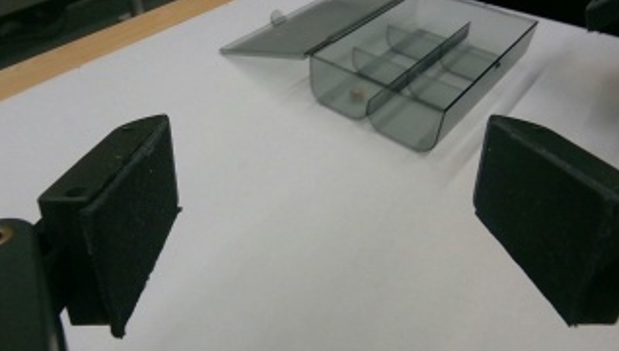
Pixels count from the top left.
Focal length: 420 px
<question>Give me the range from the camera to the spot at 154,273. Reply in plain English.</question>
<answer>Close to 25.8 centimetres.</answer>
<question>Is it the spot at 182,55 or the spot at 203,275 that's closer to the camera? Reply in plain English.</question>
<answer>The closer one is the spot at 203,275.</answer>
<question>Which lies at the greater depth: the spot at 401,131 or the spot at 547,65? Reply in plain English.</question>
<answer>The more distant is the spot at 547,65.</answer>
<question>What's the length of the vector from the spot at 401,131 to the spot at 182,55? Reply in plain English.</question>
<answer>approx 25.3 centimetres</answer>
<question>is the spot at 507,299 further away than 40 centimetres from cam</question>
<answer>no</answer>
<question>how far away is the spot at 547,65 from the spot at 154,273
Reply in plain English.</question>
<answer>Somewhere around 40.6 centimetres.</answer>
